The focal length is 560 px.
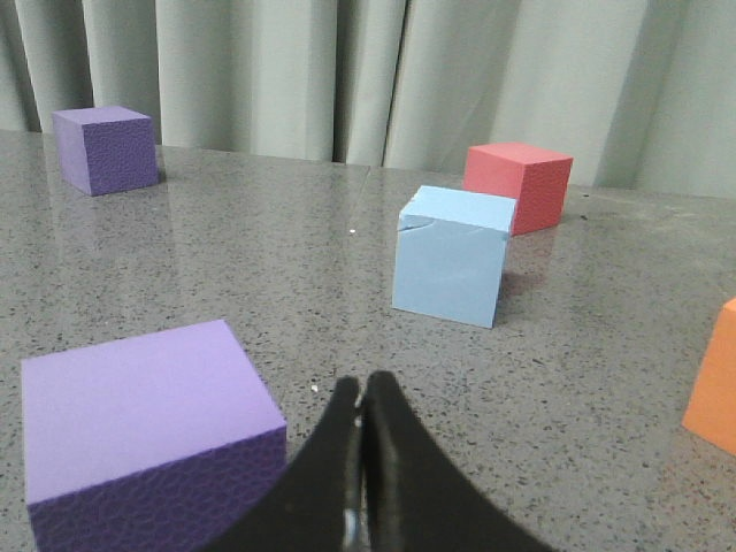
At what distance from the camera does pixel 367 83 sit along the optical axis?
598 mm

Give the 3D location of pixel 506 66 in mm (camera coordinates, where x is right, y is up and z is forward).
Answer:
(151, 209, 607)

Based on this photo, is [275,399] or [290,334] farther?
[290,334]

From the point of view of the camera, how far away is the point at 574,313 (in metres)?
0.347

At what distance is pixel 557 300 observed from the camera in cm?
36.2

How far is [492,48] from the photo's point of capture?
60.0 cm

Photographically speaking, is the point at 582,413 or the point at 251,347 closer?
the point at 582,413

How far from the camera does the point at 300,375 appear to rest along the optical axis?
27.2 centimetres

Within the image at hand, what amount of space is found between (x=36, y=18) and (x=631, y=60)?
61.6 centimetres

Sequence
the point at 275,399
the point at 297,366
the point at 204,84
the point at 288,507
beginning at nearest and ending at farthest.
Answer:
the point at 288,507 → the point at 275,399 → the point at 297,366 → the point at 204,84

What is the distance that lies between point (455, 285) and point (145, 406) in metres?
0.201

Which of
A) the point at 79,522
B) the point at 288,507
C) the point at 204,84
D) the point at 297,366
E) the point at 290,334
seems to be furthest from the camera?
the point at 204,84

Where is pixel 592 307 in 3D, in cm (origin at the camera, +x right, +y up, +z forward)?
(14.2, -2.8, 35.5)

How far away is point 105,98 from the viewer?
2.076 feet

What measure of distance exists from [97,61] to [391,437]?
65.2cm

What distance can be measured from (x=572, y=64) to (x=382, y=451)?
58.6 cm

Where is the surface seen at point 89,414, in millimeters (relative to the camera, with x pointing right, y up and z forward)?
(-72, -40, 150)

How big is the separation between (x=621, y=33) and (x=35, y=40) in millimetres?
607

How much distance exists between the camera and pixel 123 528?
138 mm

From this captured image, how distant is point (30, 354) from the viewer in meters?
0.273

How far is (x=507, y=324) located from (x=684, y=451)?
111mm

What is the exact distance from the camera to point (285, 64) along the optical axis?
23.79 inches

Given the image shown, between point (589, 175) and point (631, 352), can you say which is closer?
point (631, 352)
